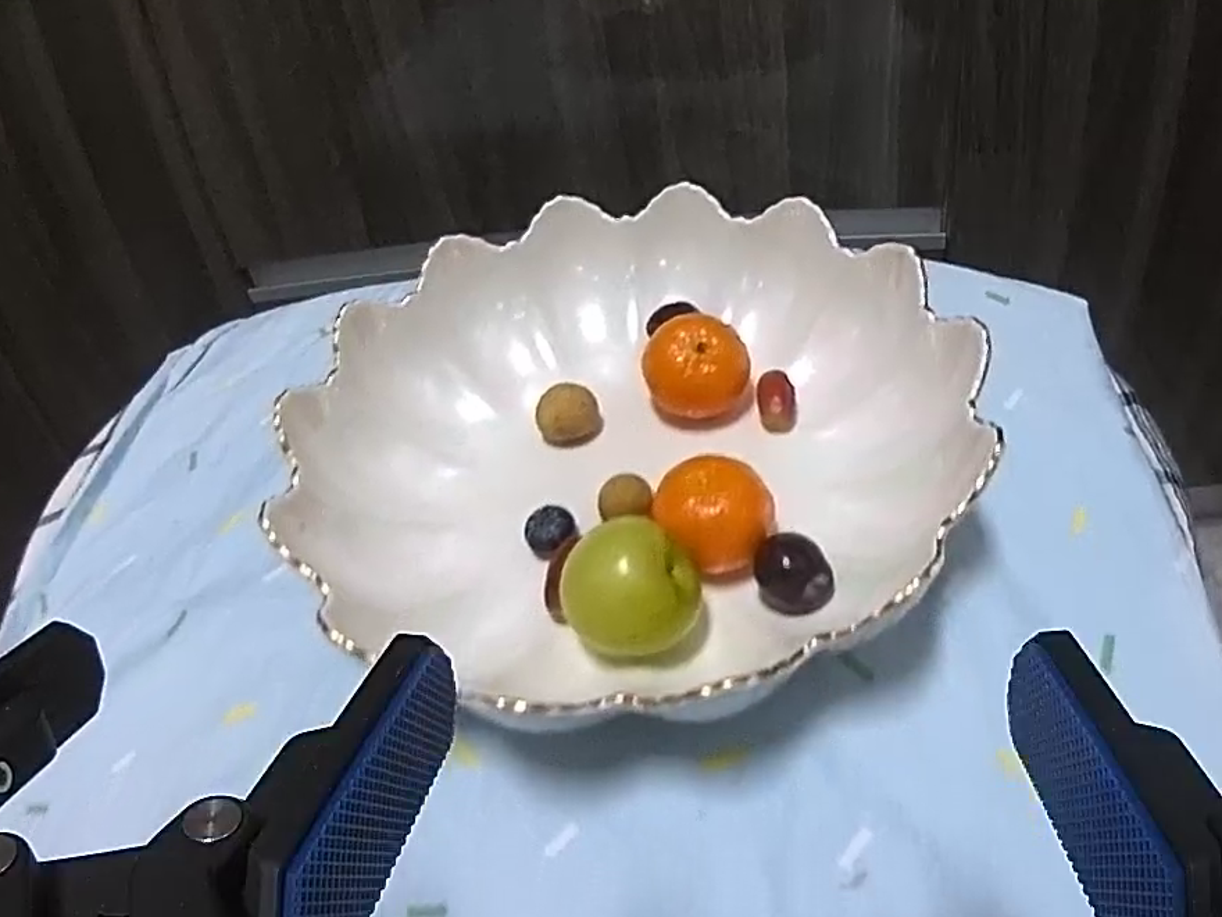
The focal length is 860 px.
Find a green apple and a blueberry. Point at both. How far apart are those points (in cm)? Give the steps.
Green apple: at (629, 585), depth ≈ 27.5 cm
Blueberry: at (551, 523), depth ≈ 33.2 cm
Gap across the image ≈ 4.0 cm
Depth gap = 33.2 − 27.5 = 5.7 cm
Distance = √(gap across the image² + depth gap²) = √(4.0² + 5.7²) = 7.0 cm
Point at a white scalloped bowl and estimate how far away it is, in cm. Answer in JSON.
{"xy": [421, 466], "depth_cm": 36.9}
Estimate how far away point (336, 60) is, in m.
0.528
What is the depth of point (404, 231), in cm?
62.9
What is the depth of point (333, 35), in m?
0.516
